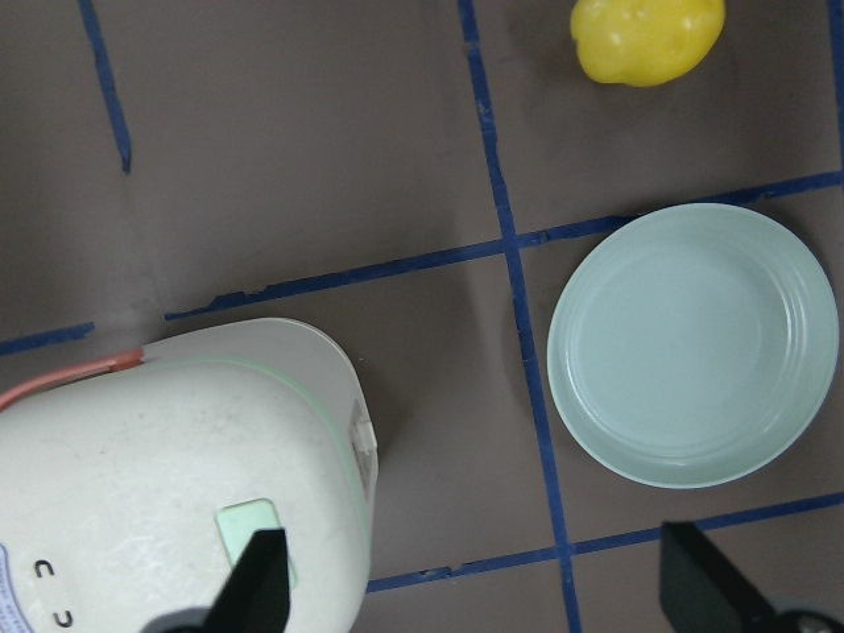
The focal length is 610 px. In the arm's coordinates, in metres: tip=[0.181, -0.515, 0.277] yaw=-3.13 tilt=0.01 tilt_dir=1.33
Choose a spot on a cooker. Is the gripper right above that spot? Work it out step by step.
Cooker: pixel (172, 488)
Going straight down, the gripper lands at: (443, 348)
Gap right in the image: about -0.121 m
Gap up in the image: about -0.026 m
Image right, in the arm's axes = (cos(yaw), sin(yaw)) = (cos(-3.13), sin(-3.13)) = (-1.000, -0.012)
Image up, in the arm's axes = (-sin(yaw), cos(yaw)) = (0.012, -1.000)
Move = gap right * image right + gap up * image up = -0.121 * (-1.000, -0.012) + (-0.026) * (0.012, -1.000) = (0.121, 0.027) m
New position = tip + move = (0.181, -0.515) + (0.121, 0.027) = (0.302, -0.488) m
Length of the move = sqrt(0.121^2 + 0.027^2) = 0.124 m
Lined up (within 0.02 m)? 0.124 >= 0.02, so no
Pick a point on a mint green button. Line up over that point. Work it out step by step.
Mint green button: pixel (245, 517)
Going straight down, the gripper lands at: (443, 348)
Gap right in the image: about -0.090 m
Gap up in the image: about -0.040 m
Image right, in the arm's axes = (cos(yaw), sin(yaw)) = (cos(-3.13), sin(-3.13)) = (-1.000, -0.012)
Image up, in the arm's axes = (-sin(yaw), cos(yaw)) = (0.012, -1.000)
Move = gap right * image right + gap up * image up = -0.090 * (-1.000, -0.012) + (-0.040) * (0.012, -1.000) = (0.090, 0.041) m
New position = tip + move = (0.181, -0.515) + (0.090, 0.041) = (0.271, -0.474) m
Length of the move = sqrt(0.090^2 + 0.041^2) = 0.099 m
Lined up before moving (within 0.02 m)? 0.099 >= 0.02, so no
